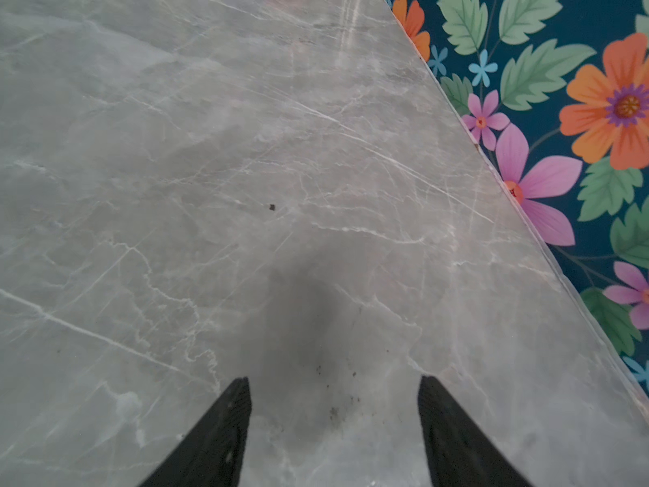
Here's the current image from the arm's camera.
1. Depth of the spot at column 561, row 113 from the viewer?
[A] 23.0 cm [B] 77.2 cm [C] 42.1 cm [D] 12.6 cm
[A]
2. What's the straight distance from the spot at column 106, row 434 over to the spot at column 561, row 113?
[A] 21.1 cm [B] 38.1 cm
[B]
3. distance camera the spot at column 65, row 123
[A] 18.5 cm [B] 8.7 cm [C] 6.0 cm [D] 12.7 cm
[A]
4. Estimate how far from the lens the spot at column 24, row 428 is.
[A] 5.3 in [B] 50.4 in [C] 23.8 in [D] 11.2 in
[A]
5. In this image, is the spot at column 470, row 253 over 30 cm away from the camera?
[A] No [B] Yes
[A]
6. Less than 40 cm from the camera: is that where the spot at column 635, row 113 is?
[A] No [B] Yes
[B]
